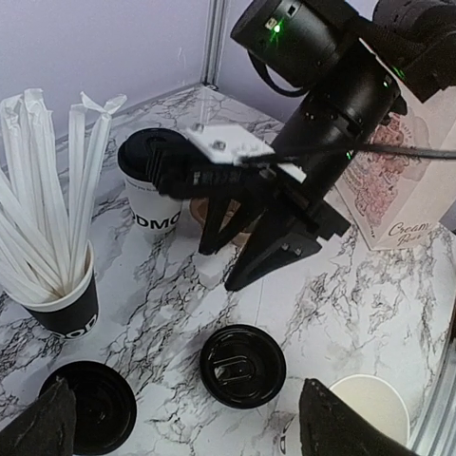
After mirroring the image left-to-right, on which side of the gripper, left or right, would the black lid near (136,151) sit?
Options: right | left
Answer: right
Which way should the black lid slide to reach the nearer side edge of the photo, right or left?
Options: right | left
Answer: left
